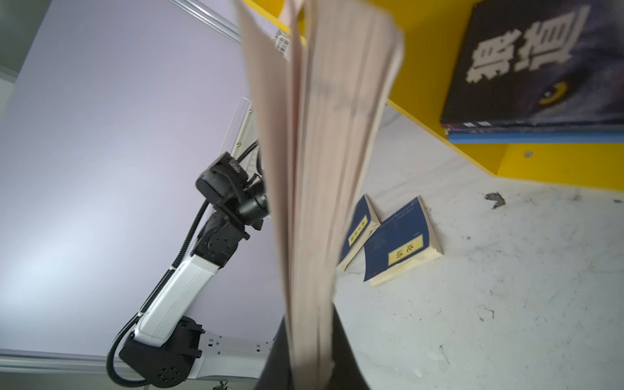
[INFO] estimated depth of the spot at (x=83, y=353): 64 centimetres.
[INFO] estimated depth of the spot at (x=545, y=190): 31 centimetres.
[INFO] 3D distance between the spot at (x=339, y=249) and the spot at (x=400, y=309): 47 centimetres.
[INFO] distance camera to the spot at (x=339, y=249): 7 centimetres.
